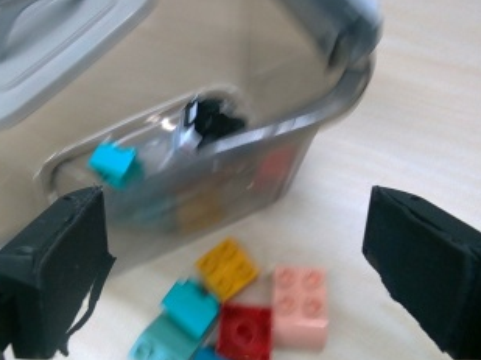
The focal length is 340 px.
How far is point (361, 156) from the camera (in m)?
0.264
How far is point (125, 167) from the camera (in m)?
0.246
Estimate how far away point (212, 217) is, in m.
0.229
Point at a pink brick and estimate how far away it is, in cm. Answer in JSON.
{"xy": [299, 296], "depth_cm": 20.7}
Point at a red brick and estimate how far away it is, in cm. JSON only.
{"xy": [243, 334], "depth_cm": 20.3}
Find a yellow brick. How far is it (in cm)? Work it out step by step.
Location: (228, 268)
Opposite edges: (205, 286), (246, 253)
Apparent size = sqrt((246 - 205)**2 + (286 - 253)**2) = 53 px
True size ~ 3.4 cm
Distance = focal length * true size / apparent size = 340 * 3.4 / 53 = 21.8 cm
